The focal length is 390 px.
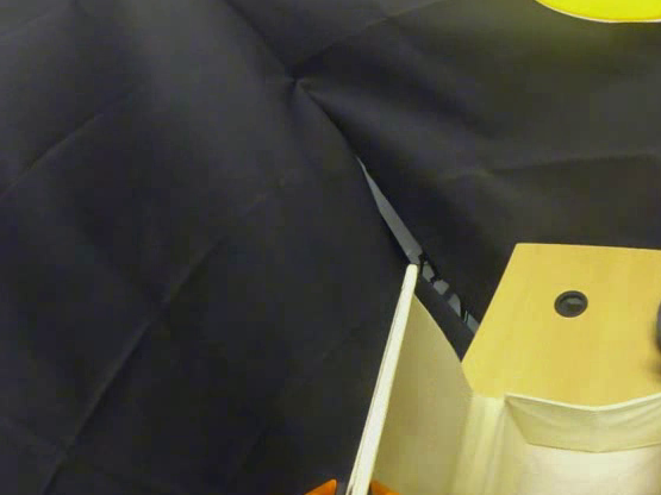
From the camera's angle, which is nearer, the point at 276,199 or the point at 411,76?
the point at 411,76

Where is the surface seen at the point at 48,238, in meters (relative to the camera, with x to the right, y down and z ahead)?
(-0.443, -0.045, 0.504)

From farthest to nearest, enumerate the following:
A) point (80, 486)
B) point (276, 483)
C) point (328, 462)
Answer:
point (328, 462)
point (276, 483)
point (80, 486)

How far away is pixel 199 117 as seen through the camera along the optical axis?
648 millimetres

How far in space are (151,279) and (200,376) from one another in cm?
22.1

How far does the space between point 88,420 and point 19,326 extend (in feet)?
0.724

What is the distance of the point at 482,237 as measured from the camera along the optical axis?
0.841m

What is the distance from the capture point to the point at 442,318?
104.1cm

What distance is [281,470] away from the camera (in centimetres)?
72.8

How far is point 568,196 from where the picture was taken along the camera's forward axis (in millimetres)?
623

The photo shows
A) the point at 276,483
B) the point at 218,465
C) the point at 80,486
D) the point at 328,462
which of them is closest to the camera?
the point at 80,486

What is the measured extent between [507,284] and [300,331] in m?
0.417

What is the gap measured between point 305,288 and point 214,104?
17.82 inches

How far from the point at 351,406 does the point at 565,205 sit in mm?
688

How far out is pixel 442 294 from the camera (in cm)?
110.5

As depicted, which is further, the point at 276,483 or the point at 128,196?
the point at 276,483

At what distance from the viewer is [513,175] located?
67.6 cm

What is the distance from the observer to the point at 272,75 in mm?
725

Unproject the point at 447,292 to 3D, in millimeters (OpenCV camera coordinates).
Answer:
(346, 144, 1118)

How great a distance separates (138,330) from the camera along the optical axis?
0.588 meters

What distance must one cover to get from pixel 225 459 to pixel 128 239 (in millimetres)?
521

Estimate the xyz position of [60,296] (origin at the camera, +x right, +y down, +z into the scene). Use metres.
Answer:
(-0.430, 0.062, 0.511)
